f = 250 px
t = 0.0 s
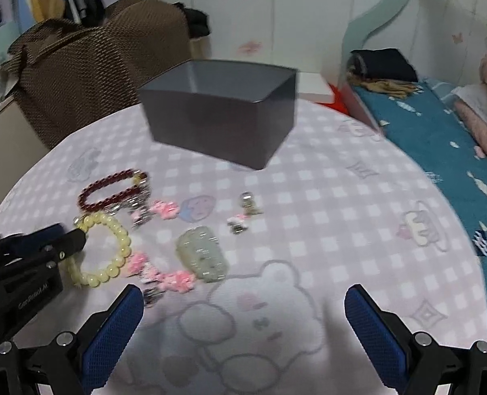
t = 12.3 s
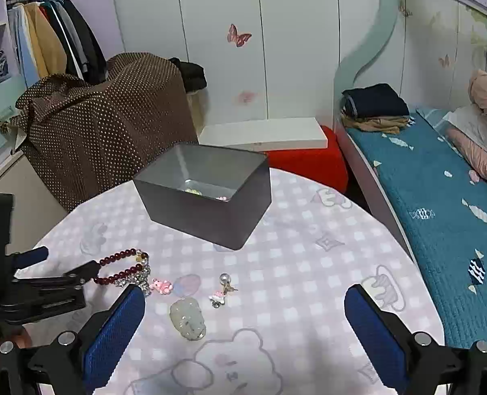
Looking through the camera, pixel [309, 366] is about 6.3 inches away.
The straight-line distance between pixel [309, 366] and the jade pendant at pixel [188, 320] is 4.4 inches.
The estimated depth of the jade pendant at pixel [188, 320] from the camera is 7.9 inches.
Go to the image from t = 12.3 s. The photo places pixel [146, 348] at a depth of 7.2 inches.
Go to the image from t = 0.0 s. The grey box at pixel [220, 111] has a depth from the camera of 7.7 inches.
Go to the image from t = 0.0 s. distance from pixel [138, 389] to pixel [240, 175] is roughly 7.3 inches
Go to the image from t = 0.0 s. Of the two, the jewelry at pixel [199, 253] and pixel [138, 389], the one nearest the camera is pixel [138, 389].
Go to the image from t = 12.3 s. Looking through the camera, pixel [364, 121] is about 41.1 inches away.
